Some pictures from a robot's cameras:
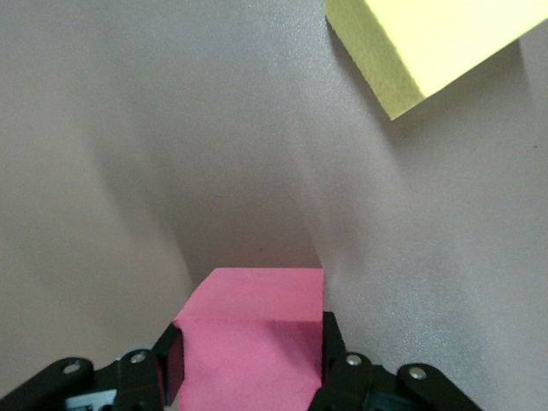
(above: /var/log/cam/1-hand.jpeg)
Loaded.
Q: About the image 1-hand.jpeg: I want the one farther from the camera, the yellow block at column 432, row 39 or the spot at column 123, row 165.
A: spot at column 123, row 165
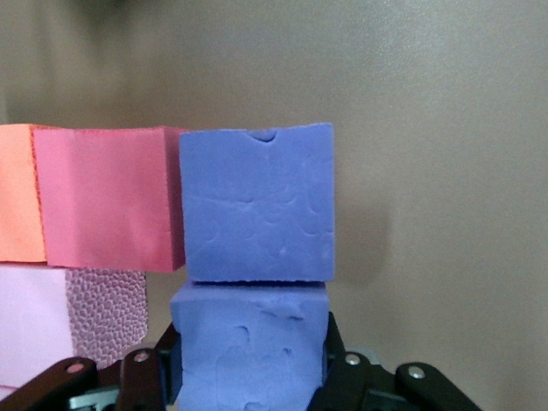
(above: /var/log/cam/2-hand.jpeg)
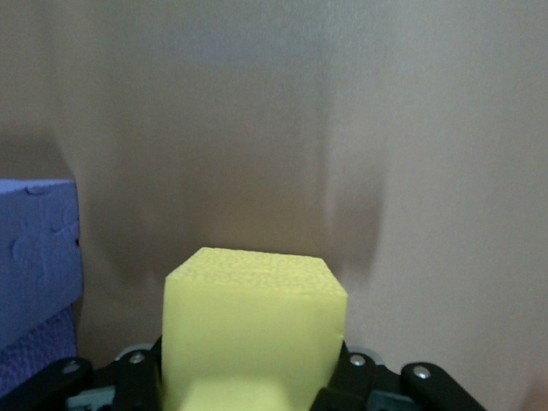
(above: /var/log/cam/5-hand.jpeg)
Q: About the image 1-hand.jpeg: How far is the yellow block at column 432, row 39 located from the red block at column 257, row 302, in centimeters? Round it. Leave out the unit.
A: 11
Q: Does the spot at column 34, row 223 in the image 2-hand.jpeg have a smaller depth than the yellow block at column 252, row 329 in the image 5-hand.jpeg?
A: No.
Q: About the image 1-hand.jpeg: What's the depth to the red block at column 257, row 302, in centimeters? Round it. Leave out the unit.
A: 14
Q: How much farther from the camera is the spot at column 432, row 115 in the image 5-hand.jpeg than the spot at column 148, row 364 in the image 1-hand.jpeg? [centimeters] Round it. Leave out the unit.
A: 5
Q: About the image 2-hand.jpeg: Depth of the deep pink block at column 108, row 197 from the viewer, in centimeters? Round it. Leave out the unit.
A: 14
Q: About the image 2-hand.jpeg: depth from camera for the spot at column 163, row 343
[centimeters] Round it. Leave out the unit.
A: 13
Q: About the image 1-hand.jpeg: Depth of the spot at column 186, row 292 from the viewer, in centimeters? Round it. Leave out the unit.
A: 20
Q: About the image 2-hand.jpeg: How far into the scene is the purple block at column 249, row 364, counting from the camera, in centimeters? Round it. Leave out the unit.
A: 13
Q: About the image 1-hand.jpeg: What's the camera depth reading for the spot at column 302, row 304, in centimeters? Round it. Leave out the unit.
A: 14
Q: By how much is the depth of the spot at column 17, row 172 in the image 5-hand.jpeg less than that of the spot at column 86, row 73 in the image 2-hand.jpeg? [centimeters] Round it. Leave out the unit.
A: 3
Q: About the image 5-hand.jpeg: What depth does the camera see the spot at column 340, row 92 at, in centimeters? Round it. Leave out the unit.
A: 16
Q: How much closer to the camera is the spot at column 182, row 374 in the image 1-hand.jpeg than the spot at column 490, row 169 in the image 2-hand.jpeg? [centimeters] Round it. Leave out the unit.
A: 3
